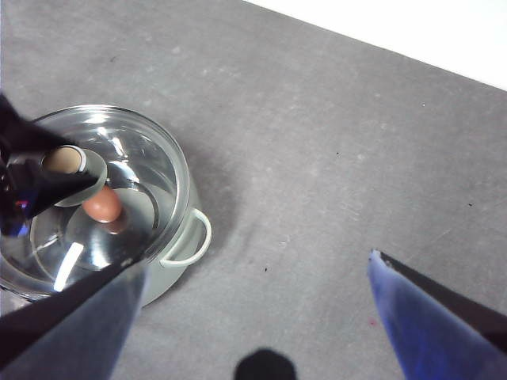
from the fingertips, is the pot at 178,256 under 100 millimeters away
No.

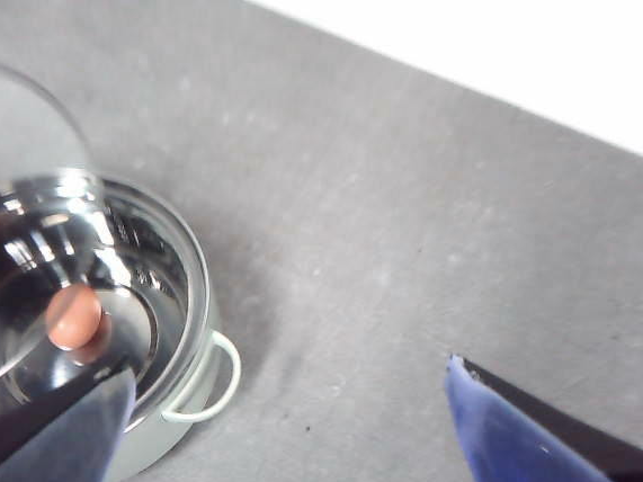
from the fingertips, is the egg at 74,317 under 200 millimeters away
No.

